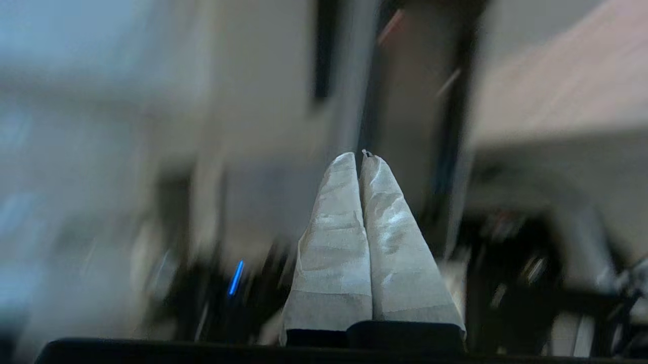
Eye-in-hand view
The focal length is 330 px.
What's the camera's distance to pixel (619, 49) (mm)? 375
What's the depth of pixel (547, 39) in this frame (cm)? 42.1
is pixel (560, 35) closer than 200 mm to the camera No.
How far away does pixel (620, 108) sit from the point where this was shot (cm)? 37.6
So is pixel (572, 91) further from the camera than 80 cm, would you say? No.
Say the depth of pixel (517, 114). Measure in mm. 448
